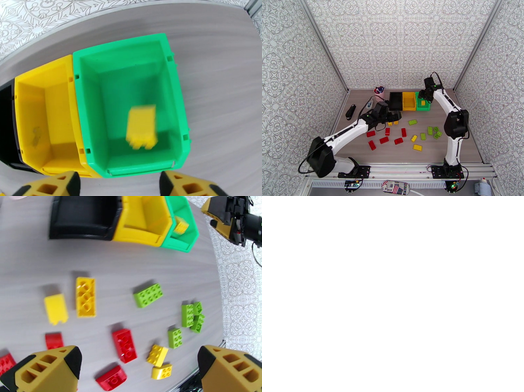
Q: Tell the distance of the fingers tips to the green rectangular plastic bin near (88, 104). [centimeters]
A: about 11.1 cm
